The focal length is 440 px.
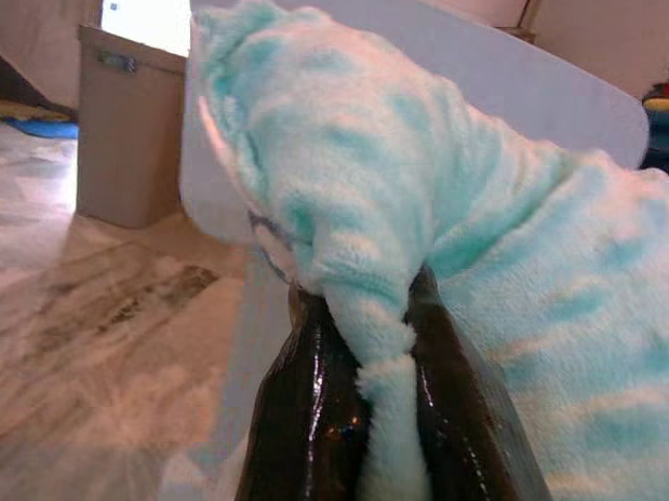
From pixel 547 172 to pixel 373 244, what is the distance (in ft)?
0.26

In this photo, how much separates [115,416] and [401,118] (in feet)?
2.57

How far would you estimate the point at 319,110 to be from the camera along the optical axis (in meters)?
0.08

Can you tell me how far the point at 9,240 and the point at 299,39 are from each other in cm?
125.3

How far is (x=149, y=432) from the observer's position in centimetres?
69.9

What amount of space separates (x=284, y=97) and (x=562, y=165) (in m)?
0.09

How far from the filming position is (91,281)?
101.7cm

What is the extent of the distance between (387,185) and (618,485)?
66 millimetres

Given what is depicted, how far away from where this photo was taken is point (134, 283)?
1.07 m

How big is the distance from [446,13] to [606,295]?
0.26 m

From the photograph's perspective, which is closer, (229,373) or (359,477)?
(359,477)

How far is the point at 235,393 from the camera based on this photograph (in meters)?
0.33

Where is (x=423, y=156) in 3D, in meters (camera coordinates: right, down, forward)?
(0.018, -0.019, 0.087)

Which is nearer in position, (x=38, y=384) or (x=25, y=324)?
(x=38, y=384)

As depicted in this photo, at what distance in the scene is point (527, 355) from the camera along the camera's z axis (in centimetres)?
9.1

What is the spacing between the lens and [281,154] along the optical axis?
0.249 feet

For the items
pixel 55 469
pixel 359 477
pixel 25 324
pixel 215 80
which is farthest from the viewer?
pixel 25 324

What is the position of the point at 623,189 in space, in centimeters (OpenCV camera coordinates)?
(8.1, -1.7, 12.2)

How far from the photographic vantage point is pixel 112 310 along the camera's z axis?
94.2cm

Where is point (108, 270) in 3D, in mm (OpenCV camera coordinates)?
(-564, 51, 1087)

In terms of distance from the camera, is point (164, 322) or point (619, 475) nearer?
point (619, 475)

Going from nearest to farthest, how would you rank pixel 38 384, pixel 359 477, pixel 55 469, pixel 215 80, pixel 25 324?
1. pixel 359 477
2. pixel 215 80
3. pixel 55 469
4. pixel 38 384
5. pixel 25 324

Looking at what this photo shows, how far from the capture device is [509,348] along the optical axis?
9.3cm
